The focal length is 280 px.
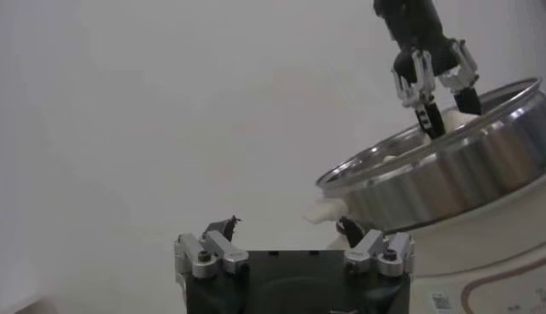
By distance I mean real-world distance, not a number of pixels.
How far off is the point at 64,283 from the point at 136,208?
0.679ft

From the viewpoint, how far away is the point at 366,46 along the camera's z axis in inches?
28.80

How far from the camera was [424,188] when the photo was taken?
0.27m

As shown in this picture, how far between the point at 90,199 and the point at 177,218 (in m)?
0.19

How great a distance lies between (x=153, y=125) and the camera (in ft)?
2.06

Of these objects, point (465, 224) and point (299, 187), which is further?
point (299, 187)

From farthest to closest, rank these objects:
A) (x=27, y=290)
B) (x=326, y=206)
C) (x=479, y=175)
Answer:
(x=27, y=290), (x=326, y=206), (x=479, y=175)

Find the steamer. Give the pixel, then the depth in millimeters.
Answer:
(444,171), 258 millimeters

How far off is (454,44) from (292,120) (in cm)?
39.7

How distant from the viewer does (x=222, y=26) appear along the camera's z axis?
2.200ft

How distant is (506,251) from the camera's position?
25.5 centimetres

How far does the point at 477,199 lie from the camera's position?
0.826 ft

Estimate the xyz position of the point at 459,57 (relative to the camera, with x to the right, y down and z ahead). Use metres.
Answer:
(0.218, -0.122, 0.327)

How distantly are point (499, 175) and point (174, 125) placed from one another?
1.916ft

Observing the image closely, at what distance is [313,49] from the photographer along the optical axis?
0.71m

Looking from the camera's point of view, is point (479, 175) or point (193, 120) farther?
point (193, 120)

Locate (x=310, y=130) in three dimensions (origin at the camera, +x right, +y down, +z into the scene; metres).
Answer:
(0.093, -0.077, 0.691)

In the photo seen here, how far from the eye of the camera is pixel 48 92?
1.949 ft
